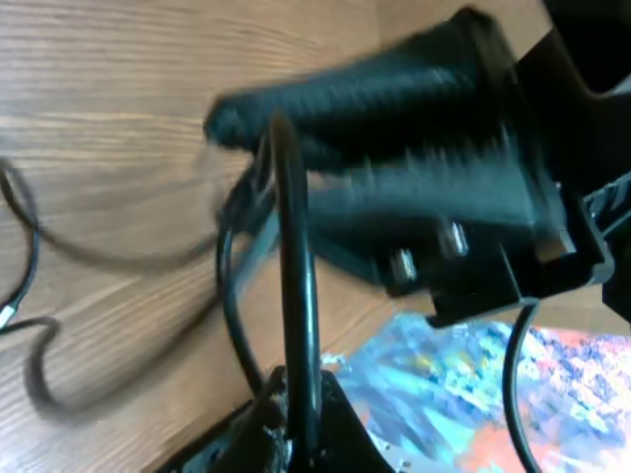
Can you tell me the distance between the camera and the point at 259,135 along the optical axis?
0.385 ft

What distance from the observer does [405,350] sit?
1044mm

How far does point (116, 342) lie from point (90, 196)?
0.469 feet

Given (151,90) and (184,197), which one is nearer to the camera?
(151,90)

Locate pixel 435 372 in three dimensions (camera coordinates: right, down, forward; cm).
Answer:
(28.3, 32.1, 101.0)

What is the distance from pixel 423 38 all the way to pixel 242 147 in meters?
0.06

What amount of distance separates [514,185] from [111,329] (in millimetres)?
399

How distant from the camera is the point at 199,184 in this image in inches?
19.61

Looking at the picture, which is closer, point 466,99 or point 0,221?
point 466,99

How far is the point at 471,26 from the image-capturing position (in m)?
0.13

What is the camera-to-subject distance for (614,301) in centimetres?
19.0

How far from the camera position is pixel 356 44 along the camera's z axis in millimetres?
805

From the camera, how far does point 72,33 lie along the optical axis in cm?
37.9

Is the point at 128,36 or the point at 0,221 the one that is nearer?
the point at 0,221

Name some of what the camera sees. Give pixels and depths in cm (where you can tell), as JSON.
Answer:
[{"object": "colourful sheet", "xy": [479, 394], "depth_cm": 96.0}, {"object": "cable strand", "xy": [296, 263]}]

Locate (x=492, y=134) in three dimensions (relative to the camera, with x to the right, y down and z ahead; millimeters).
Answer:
(52, -30, 126)

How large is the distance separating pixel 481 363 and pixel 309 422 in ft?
3.20

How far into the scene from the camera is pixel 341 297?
2.490 ft
